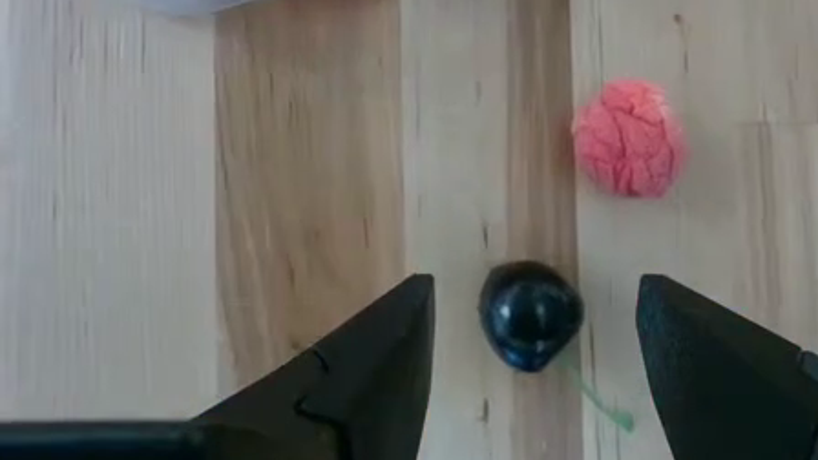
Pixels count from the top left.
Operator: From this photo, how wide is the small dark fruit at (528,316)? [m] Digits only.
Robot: 0.025
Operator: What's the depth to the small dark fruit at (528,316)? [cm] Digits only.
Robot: 13.2
